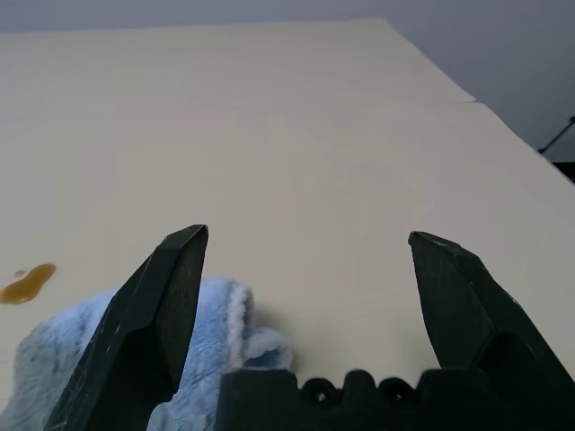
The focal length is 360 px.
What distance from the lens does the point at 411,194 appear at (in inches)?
10.73

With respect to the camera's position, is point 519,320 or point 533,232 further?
point 533,232

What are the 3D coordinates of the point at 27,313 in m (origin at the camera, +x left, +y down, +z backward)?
(0.156, 0.060, -0.213)

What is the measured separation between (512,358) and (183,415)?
122 mm

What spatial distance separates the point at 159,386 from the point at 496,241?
0.740 feet

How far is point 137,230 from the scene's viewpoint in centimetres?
26.4

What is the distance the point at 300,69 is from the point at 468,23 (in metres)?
0.465

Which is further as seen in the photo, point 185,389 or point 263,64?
point 263,64

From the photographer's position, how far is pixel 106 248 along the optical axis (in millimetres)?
252

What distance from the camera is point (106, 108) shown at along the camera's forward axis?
420mm

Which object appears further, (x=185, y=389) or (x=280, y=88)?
(x=280, y=88)

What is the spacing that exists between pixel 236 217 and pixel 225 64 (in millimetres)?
335

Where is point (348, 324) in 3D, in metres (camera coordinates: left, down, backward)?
(-0.036, 0.060, -0.193)

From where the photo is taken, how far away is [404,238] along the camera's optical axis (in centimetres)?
23.8

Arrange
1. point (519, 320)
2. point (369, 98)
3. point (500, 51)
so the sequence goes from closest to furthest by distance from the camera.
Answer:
point (519, 320), point (369, 98), point (500, 51)

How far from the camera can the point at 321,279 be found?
0.218m

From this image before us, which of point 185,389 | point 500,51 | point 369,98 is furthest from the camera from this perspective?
point 500,51

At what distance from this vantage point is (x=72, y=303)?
0.712ft

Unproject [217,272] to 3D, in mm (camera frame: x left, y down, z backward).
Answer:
(42, 37, -229)

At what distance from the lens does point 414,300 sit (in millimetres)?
200

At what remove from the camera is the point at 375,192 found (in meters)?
0.277

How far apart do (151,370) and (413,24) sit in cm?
80.9
